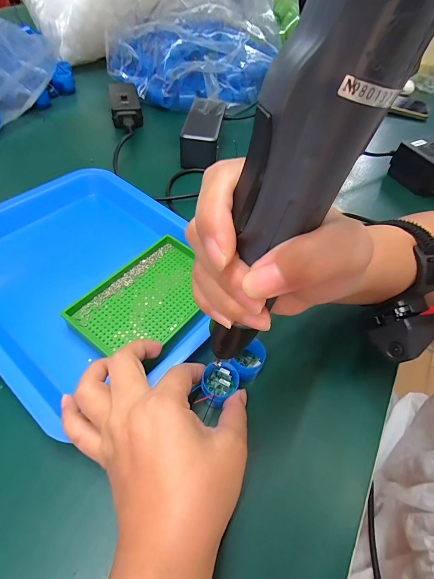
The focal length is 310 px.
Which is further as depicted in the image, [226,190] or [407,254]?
[407,254]

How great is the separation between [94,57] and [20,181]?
1.266 feet

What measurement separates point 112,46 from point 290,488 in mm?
764

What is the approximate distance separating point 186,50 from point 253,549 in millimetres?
700

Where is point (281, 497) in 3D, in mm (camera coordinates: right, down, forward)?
(51, 163, 238)

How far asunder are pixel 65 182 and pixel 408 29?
387 millimetres

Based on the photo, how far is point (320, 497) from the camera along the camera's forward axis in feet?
0.79

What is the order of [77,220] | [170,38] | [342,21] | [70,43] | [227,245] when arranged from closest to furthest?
1. [342,21]
2. [227,245]
3. [77,220]
4. [170,38]
5. [70,43]

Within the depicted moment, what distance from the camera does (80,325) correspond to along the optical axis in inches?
10.51

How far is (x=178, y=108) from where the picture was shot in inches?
22.66

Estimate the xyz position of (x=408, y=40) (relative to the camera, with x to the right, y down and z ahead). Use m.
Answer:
(0.051, -0.066, 0.082)

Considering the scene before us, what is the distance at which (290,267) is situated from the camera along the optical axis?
0.12 m

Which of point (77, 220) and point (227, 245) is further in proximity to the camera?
point (77, 220)

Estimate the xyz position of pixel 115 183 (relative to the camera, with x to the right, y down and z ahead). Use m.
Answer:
(-0.128, -0.133, 0.387)

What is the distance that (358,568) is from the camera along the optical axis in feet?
0.83

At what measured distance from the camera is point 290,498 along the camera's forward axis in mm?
238

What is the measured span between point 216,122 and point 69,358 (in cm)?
38.7

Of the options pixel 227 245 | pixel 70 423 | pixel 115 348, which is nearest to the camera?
pixel 227 245

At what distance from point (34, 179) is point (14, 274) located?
262 millimetres

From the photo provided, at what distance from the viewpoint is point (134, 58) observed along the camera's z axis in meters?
0.58

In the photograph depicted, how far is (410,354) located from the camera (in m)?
0.22

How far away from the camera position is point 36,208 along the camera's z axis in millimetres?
364

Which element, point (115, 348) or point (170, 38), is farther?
point (170, 38)
